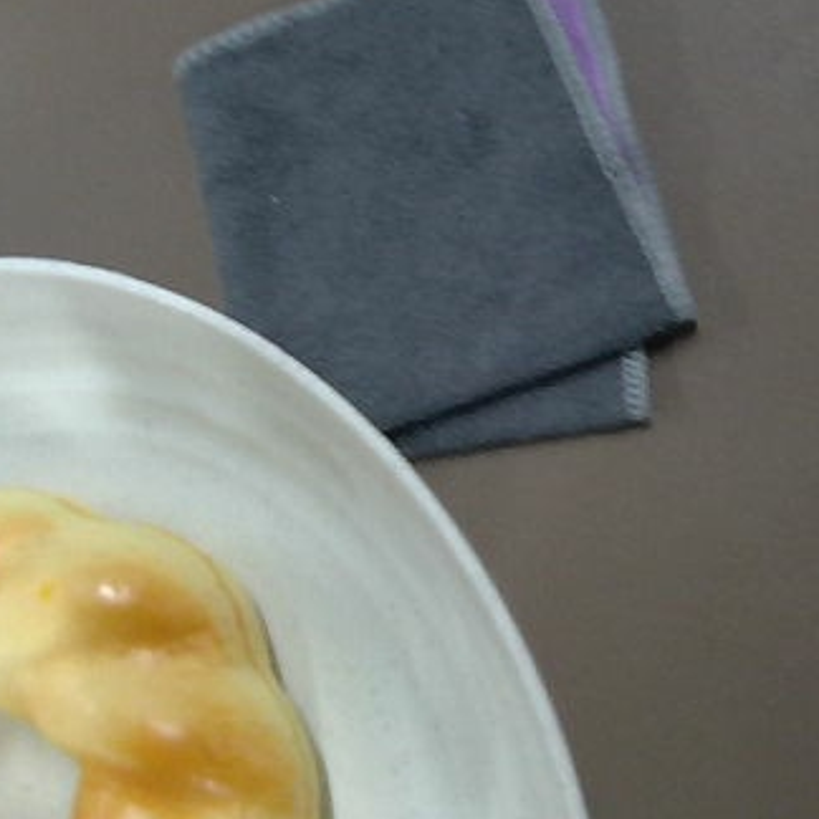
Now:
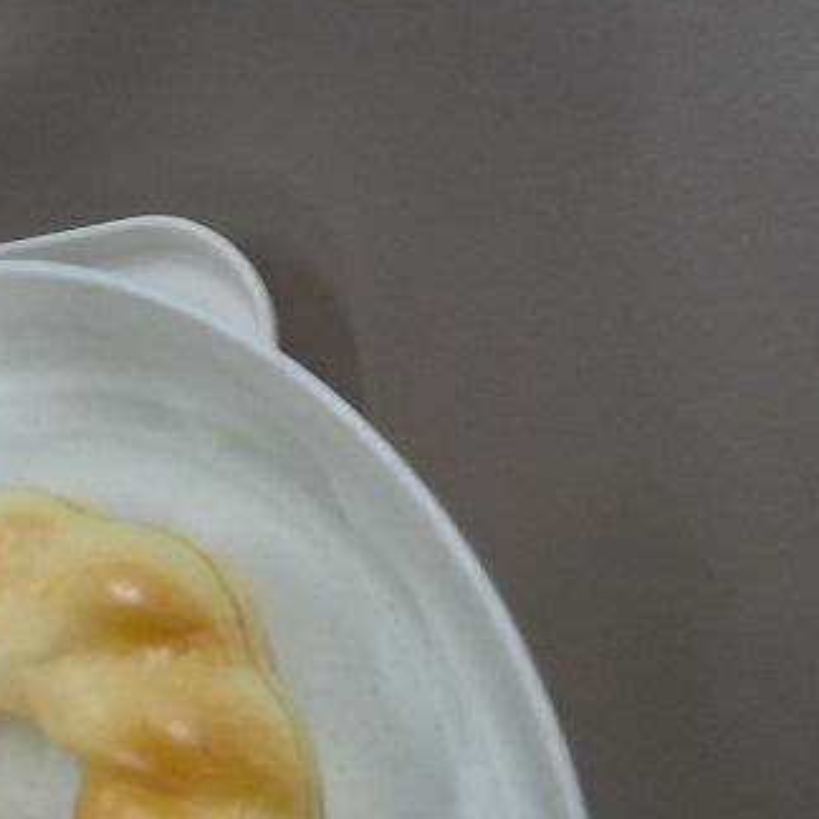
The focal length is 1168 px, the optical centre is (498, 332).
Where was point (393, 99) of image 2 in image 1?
out of view
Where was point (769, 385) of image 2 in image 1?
[144, 100]
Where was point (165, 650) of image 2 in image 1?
moved
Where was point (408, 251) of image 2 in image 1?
out of view
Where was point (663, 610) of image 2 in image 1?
hidden
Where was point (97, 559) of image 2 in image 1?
moved
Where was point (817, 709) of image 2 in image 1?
hidden
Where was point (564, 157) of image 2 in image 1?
out of view
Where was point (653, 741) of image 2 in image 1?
hidden
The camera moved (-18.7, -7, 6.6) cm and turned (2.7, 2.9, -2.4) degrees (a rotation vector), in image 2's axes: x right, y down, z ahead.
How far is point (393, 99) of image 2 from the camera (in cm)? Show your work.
Match in image 1: out of view, so can't triangulate
Depth ≈ 31.1 cm
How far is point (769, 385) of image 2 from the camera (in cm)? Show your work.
Match in image 1: (144, 100)
Lens distortion: small
With the camera's turn undone = (144, 100) rotated by (-2.7, -2.9, 2.4) degrees = (91, 137)
Parallax in x = 91 - 769 = -678 px
Pixels from centre = 91 - 498 = -407 px
Depth = (focal length × move right - pixels from centre × move ahead) / parallax = (1168 × (-18.7) - (-407) × 6.6) / (-678) = (-21841.6 - (-2686.2)) / (-678) = -19155.4 / (-678) = 28.3 cm
